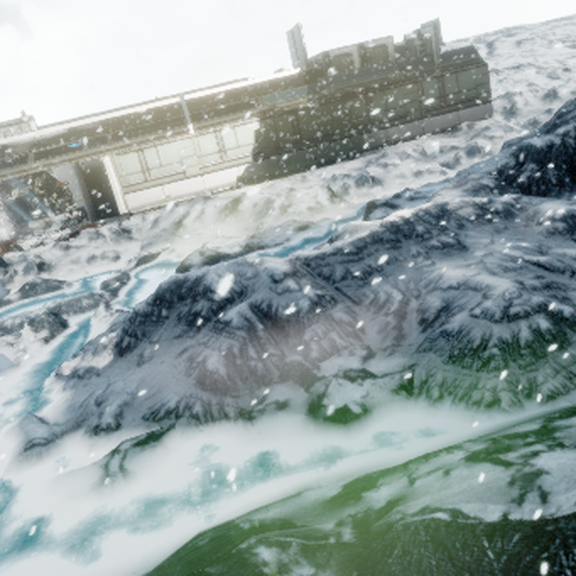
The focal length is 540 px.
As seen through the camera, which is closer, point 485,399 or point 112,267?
point 485,399

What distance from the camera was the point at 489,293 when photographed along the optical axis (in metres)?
8.81

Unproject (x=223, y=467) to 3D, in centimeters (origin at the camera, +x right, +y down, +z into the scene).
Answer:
(-91, 248, 755)

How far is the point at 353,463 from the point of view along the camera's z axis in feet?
22.9

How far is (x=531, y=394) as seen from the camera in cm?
725

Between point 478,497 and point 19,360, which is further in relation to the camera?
point 19,360

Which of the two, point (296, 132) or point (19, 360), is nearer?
point (19, 360)

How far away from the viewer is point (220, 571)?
4926 millimetres

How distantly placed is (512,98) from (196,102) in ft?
54.1

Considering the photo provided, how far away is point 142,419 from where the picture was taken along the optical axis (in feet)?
28.6

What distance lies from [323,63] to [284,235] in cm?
1243

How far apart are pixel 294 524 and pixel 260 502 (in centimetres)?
139

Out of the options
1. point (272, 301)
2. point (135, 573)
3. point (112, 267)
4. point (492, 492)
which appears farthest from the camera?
point (112, 267)

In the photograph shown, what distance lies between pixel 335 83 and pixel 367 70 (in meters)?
1.71

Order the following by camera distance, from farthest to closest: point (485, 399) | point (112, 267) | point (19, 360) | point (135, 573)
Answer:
1. point (112, 267)
2. point (19, 360)
3. point (485, 399)
4. point (135, 573)

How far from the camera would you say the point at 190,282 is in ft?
35.9

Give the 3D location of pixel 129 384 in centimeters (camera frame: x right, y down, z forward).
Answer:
(-286, 171, 959)

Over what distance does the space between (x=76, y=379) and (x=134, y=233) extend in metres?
12.6

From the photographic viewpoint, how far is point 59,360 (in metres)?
12.7

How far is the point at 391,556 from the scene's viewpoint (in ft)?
14.3

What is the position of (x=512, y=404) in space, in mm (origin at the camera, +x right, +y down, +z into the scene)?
(2898, 1503, 7184)

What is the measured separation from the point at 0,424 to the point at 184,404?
4152mm

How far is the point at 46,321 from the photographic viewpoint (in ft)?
45.5
